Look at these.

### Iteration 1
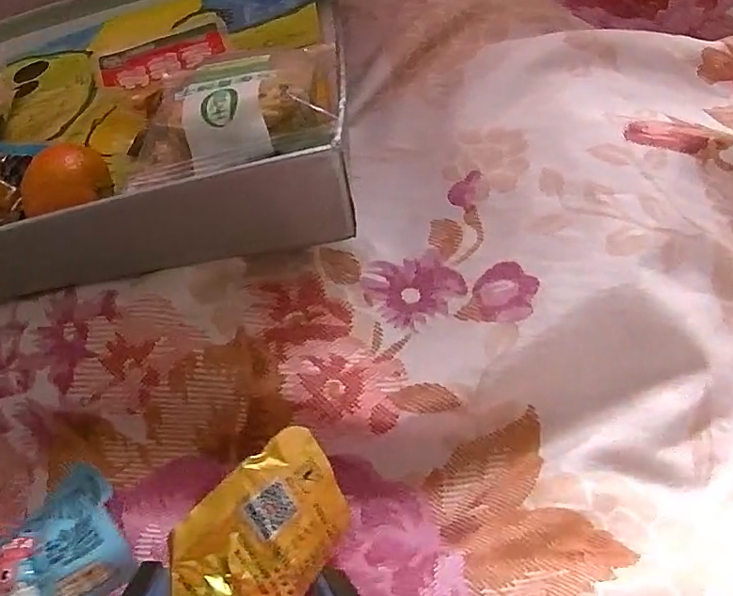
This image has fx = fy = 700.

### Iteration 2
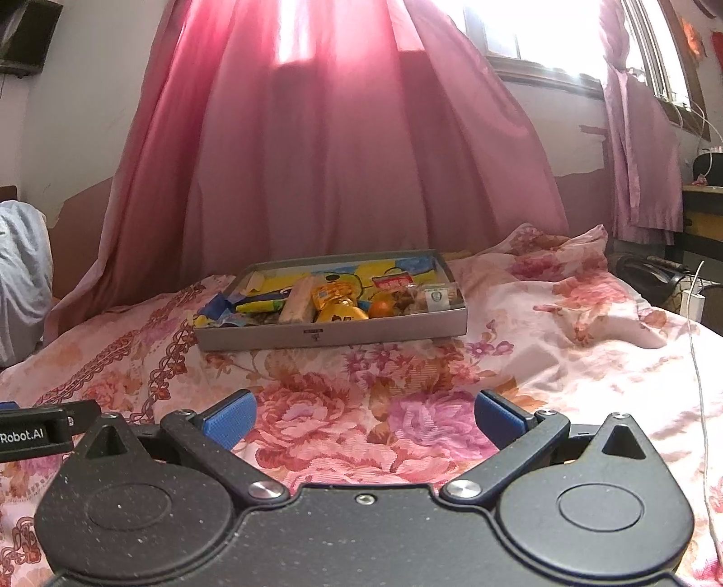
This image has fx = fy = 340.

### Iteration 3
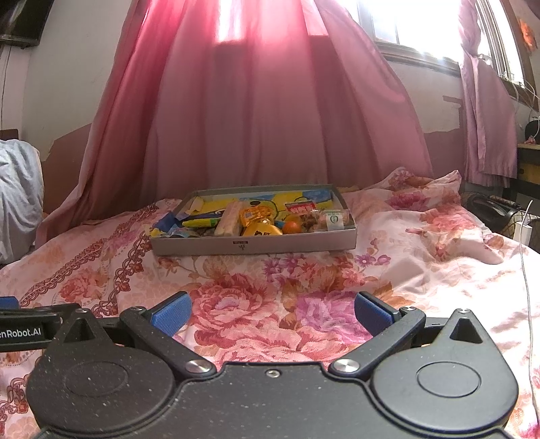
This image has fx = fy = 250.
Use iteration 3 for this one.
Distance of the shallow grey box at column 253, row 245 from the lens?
396 millimeters
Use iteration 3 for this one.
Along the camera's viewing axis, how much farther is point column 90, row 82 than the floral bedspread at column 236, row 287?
358 millimeters
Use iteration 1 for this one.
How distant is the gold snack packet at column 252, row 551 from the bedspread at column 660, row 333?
145 millimeters
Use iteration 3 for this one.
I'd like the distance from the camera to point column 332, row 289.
370 millimeters
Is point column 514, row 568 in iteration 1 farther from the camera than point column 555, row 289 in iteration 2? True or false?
False
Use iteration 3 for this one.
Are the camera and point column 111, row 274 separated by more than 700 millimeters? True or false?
False
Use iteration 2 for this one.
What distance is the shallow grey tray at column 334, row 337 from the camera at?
402 millimeters
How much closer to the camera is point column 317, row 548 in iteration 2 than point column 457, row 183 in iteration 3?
452 millimeters
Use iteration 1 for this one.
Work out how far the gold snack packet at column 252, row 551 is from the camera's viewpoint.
145 millimeters
